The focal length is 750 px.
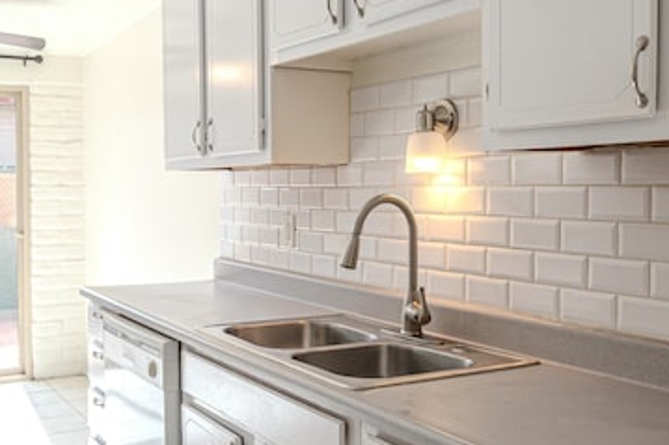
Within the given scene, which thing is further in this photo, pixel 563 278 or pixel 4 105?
pixel 4 105

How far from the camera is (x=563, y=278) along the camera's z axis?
6.43 ft

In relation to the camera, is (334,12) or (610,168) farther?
(334,12)

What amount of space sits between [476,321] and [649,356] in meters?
0.52

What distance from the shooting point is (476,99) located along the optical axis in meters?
2.18

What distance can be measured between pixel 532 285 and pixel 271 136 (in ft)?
3.30

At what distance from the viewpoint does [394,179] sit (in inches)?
98.8

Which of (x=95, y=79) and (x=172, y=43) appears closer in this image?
(x=172, y=43)

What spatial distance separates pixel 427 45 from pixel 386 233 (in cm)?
62

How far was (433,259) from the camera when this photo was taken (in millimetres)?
2352

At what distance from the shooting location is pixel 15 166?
5.45m

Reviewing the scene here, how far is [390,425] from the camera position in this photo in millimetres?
1483

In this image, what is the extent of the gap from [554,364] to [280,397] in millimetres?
674

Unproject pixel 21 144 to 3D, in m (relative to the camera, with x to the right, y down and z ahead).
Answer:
(-2.38, -0.60, 5.44)

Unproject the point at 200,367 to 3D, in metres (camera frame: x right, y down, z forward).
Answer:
(-0.41, 0.45, 2.27)

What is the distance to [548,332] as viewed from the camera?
1939mm

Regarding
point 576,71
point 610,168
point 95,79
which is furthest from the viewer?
point 95,79

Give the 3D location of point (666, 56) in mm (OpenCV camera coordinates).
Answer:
(567, -287, 1384)

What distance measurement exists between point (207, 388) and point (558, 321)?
100 cm

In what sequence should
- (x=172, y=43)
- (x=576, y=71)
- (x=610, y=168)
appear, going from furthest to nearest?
(x=172, y=43), (x=610, y=168), (x=576, y=71)

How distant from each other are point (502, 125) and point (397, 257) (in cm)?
89

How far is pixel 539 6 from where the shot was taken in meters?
1.58

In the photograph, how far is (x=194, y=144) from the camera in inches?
120
